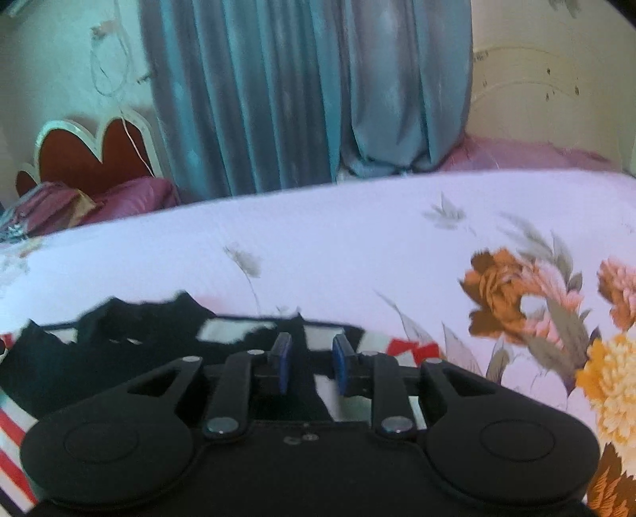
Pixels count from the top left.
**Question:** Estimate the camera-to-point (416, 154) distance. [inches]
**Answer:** 47.6

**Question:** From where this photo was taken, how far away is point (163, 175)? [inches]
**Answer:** 55.7

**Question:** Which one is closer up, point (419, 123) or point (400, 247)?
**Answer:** point (400, 247)

